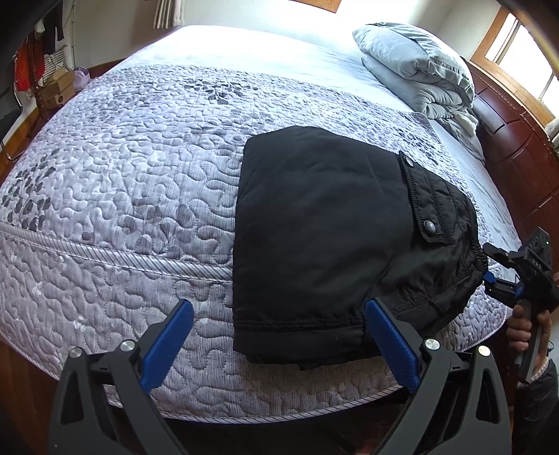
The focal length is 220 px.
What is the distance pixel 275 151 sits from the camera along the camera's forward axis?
0.210m

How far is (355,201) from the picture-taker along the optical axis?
0.182m

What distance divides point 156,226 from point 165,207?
0.026m

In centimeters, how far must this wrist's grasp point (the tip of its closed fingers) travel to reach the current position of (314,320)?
3.8

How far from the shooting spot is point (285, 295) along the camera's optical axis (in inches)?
5.85

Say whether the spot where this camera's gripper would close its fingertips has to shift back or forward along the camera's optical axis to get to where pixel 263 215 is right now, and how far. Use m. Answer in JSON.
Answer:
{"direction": "forward", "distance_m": 0.049}

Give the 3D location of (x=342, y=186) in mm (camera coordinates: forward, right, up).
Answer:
(186, 58, 46)

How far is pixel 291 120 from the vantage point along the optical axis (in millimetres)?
389

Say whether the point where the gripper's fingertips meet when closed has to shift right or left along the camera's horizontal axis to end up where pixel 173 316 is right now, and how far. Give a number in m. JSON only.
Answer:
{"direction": "left", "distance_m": 0.053}

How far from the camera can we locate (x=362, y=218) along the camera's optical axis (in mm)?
176

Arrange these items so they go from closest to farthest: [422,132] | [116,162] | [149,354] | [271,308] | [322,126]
[149,354], [271,308], [116,162], [322,126], [422,132]

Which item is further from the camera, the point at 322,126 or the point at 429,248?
the point at 322,126

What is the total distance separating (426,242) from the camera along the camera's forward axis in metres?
0.182

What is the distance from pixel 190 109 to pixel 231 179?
213 millimetres

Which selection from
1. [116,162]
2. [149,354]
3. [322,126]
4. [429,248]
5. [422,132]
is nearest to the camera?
[149,354]

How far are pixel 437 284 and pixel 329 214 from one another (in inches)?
5.24

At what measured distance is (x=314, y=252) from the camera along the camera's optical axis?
0.523ft

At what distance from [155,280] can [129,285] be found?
0.097 ft

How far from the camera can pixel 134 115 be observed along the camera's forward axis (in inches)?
11.46

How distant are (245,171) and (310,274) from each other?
0.469ft

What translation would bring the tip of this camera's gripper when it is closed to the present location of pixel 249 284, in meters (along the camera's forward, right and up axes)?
(0.030, -0.022, -0.001)

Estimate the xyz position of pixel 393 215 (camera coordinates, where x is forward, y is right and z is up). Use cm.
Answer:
(18.4, 10.9, 2.1)

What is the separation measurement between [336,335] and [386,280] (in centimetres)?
6.2

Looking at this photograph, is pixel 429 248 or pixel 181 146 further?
pixel 181 146

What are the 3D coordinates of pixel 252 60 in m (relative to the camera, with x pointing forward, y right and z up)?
(0.594, -0.099, 0.659)

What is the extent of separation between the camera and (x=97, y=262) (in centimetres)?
16.8

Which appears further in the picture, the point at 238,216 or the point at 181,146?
the point at 181,146
